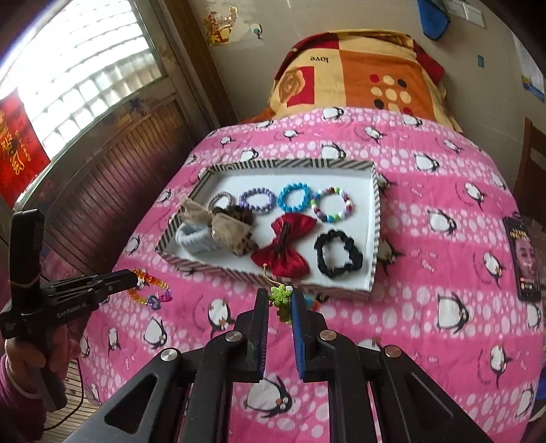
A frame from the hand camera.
1. What's the distance to the point at (319, 173) from the camera position in millimetres?
363 millimetres, roughly.
2. Let me know the depth of the point at (160, 100). (Unit: millimetres)
The camera is 505 millimetres from the point at (160, 100).
3. From where the camera is, is the point at (439, 158) the more distant one compared to the point at (320, 249)? Answer yes or no.
yes
4. I'd like to know the distance between the point at (439, 158) and the point at (319, 173). (Unit: millimetres)
approx 259 millimetres
5. Distance of the point at (260, 132) from the lens in millimetres?
I'd estimate 507 millimetres.
6. Give the depth of the point at (393, 130) relative to the camera. (Unit: millimetres)
About 364 millimetres from the camera.
7. Need depth of the point at (435, 238) from the camera. (Unit: millimetres)
I'd say 238 millimetres.
8. Calculate the distance from the point at (393, 130) to the point at (260, 132). (Unit: millimetres)
Somewhere around 335 millimetres.
